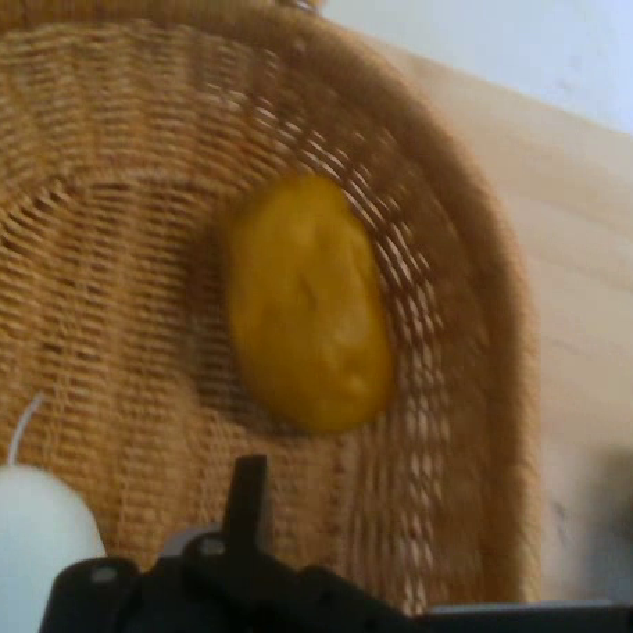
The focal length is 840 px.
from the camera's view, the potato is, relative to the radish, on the right.
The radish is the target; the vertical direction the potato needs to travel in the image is down.
